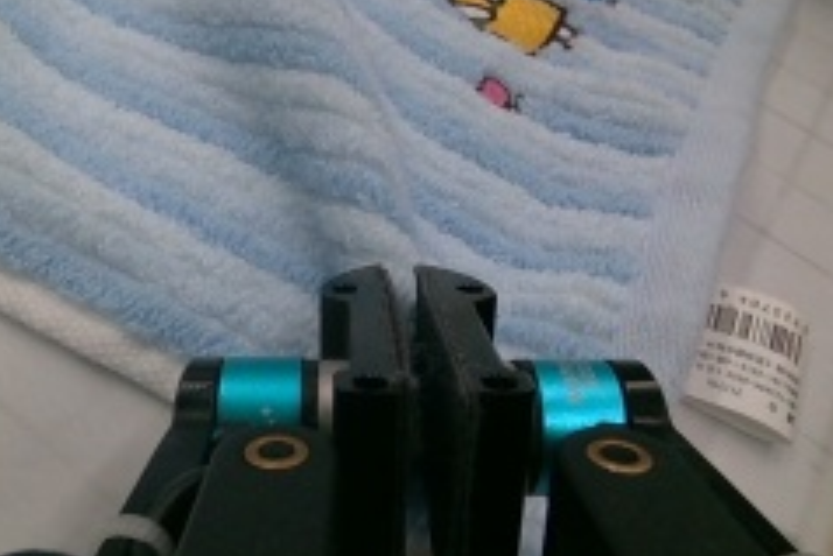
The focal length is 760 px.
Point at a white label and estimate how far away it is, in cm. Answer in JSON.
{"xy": [750, 358], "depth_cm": 13.7}
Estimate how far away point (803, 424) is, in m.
0.131
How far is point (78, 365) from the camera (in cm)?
11.0
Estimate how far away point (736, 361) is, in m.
0.135
